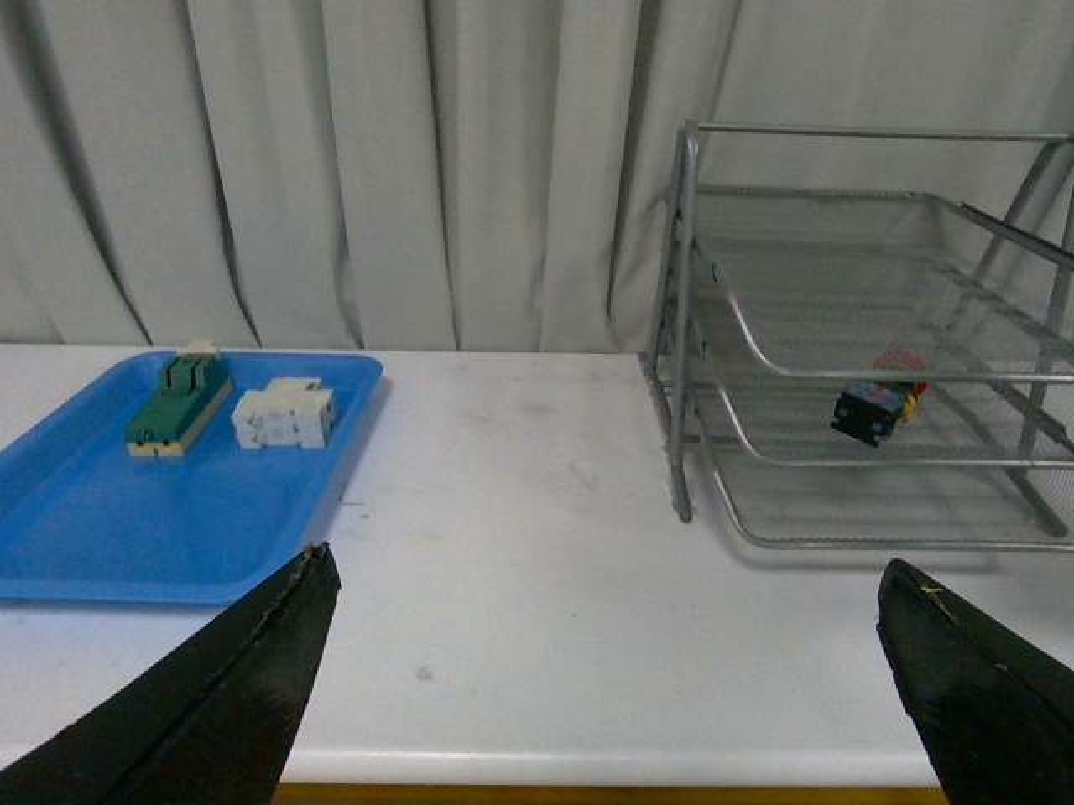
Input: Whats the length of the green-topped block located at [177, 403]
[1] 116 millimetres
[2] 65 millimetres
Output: 1
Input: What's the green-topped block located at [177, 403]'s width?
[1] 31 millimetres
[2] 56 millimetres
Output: 2
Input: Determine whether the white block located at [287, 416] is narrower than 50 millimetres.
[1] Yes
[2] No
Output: 2
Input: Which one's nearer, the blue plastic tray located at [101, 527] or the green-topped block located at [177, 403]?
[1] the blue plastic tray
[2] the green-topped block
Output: 1
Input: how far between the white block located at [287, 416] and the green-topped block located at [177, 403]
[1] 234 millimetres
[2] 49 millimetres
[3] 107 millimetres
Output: 3
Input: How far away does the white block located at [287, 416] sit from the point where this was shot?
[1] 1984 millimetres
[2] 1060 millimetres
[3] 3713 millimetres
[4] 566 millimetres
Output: 4
